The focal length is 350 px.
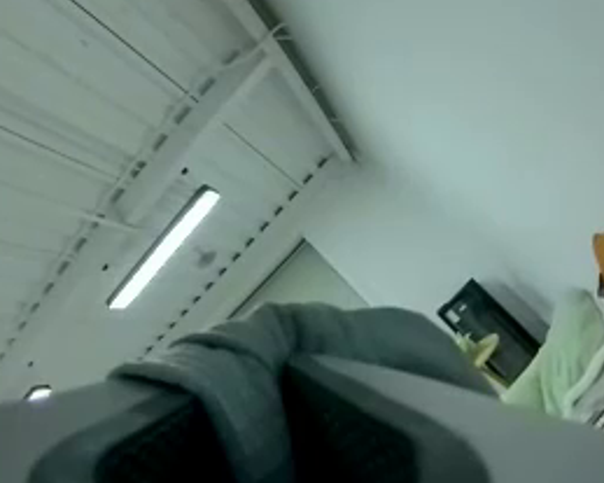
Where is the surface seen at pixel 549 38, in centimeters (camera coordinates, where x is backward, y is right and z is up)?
(-61.6, 56.9, 42.7)

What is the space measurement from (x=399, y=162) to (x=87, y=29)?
6.822ft

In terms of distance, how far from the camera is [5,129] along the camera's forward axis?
1.16 meters

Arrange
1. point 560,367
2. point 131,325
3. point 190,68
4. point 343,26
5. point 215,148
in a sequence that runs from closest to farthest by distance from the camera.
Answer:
point 560,367
point 343,26
point 190,68
point 215,148
point 131,325

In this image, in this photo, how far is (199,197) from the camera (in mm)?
1917

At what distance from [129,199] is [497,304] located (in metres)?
2.46

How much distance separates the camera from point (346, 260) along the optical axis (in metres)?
3.15

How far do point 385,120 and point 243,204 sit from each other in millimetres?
1404

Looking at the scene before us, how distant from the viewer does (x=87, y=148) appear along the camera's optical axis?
1.53 meters

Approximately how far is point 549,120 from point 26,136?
2.03m

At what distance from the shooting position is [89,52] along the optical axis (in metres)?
1.21

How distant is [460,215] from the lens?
2.39 metres

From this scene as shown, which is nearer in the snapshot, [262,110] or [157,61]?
[157,61]

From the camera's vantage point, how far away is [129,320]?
9.425 ft

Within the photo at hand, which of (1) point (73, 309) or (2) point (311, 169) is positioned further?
(2) point (311, 169)

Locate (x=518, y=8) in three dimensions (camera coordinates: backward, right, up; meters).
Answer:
(-0.606, 0.499, 0.493)

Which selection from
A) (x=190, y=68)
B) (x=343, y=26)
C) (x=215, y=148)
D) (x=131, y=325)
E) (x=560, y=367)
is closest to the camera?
(x=560, y=367)

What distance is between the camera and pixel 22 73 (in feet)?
3.47

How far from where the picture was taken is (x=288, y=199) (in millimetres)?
3266

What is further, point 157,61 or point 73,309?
point 73,309

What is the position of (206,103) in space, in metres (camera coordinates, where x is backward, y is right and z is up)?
(-1.769, -0.527, 0.759)

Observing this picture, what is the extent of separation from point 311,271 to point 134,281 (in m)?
1.78

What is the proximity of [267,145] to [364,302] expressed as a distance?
158.5 centimetres
